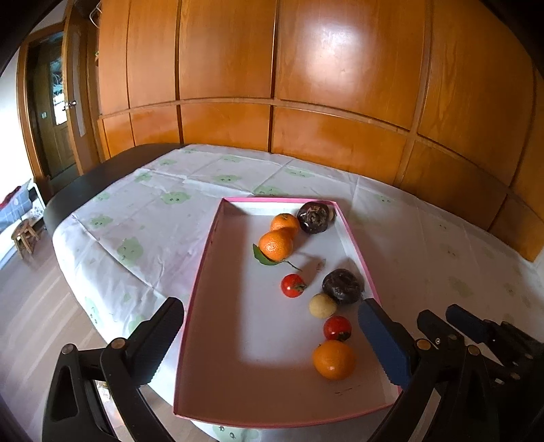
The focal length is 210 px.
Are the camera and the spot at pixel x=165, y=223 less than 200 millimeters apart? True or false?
False.
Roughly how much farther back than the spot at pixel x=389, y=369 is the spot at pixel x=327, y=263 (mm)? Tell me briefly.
Something like 200 millimeters.
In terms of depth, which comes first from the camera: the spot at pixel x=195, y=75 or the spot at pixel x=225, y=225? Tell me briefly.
The spot at pixel x=225, y=225, by the look of it.
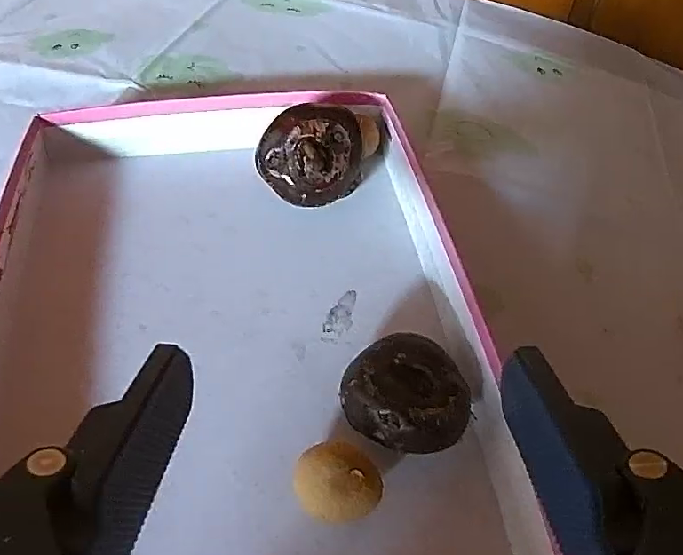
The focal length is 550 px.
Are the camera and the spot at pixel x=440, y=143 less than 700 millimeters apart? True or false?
True.
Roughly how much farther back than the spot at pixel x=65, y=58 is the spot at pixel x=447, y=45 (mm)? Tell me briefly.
Something like 52 millimeters.
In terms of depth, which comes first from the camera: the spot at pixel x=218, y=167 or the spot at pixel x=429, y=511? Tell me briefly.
The spot at pixel x=429, y=511, by the look of it.
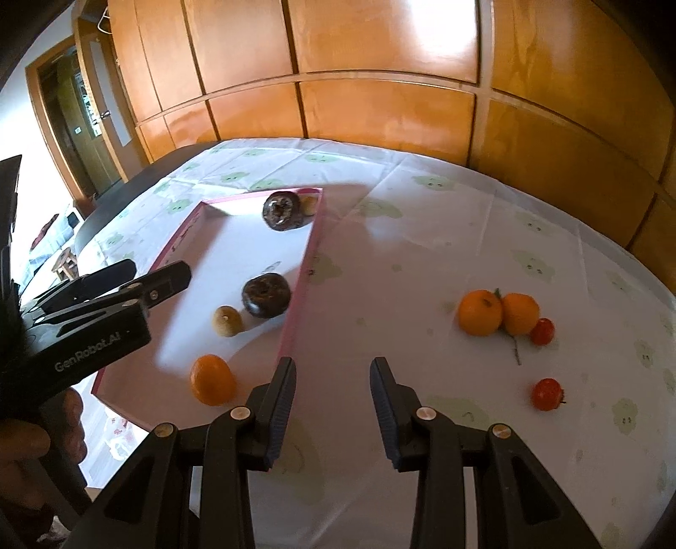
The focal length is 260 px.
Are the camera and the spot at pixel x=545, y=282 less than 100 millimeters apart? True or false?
False.
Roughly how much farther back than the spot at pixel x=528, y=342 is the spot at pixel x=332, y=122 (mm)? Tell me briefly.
Something like 284 millimeters.
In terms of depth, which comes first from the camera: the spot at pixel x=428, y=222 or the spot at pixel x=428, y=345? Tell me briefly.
The spot at pixel x=428, y=345, by the look of it.
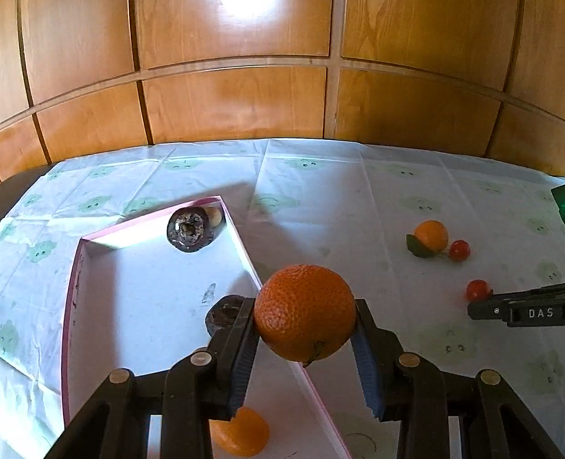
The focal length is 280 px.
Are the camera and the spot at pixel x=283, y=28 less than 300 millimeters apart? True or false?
False.
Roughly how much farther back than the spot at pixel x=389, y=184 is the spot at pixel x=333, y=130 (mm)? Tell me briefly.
Something like 119 millimeters.
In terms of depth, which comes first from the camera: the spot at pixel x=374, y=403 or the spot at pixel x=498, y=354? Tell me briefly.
The spot at pixel x=374, y=403, by the look of it.
